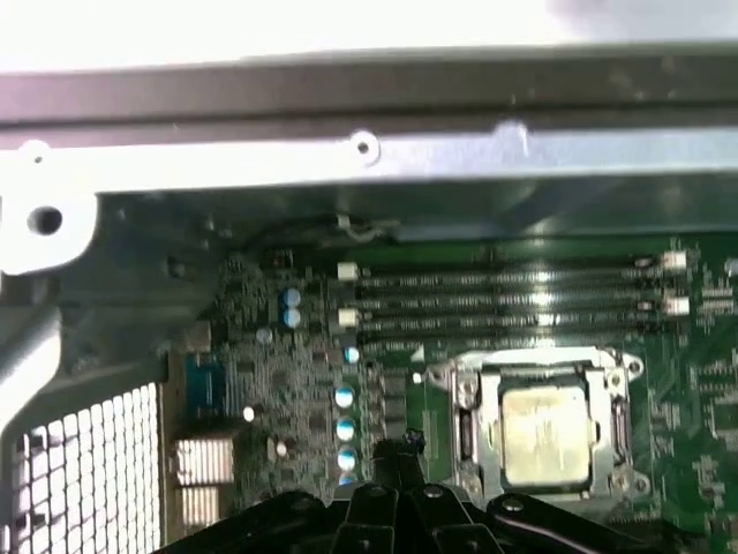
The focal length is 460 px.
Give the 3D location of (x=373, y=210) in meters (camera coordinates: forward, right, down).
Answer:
(0.174, 0.002, -0.028)

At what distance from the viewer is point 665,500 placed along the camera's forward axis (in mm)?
218

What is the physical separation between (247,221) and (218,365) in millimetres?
88

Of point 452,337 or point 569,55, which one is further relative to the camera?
point 452,337

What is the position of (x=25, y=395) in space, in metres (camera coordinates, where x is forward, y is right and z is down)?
(0.082, -0.062, 0.020)

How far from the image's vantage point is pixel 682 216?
190mm

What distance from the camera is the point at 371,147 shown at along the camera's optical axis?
0.232 ft

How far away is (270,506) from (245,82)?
0.297 ft

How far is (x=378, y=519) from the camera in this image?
3.88 inches

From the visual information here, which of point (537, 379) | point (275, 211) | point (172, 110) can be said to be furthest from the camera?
point (537, 379)

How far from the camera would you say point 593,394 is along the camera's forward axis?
212 millimetres

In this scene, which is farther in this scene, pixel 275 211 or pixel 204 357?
pixel 204 357

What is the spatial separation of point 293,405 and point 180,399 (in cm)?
5.1

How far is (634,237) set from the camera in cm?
22.1

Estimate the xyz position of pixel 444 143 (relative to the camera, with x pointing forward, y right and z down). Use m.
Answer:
(0.071, 0.012, -0.022)

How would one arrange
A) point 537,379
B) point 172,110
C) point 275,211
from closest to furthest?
point 172,110, point 275,211, point 537,379

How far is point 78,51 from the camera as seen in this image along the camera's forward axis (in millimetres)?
70

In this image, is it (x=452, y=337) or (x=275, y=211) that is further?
(x=452, y=337)

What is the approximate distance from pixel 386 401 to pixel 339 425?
0.96 inches

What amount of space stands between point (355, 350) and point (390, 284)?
0.116 feet

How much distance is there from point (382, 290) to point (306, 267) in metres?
0.038

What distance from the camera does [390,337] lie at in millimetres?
219

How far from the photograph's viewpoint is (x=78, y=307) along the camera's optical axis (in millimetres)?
90
